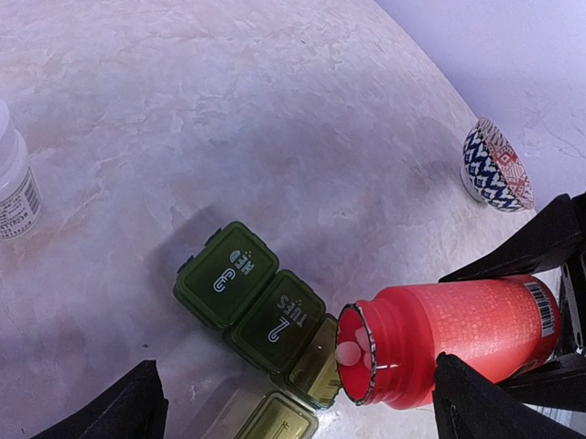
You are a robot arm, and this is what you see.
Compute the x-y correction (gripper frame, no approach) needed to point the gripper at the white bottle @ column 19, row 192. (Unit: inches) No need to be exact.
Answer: left: 4 in, up: 2 in
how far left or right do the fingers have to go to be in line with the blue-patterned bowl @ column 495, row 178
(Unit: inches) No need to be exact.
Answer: right: 8 in
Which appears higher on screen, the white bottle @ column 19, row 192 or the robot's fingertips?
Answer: the white bottle @ column 19, row 192
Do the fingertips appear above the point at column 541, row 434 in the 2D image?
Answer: yes
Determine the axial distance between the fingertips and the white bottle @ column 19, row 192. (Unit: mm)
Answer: approx. 22 mm
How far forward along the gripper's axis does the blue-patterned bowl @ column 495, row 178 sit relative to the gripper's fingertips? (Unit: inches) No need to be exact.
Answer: approx. 8 in
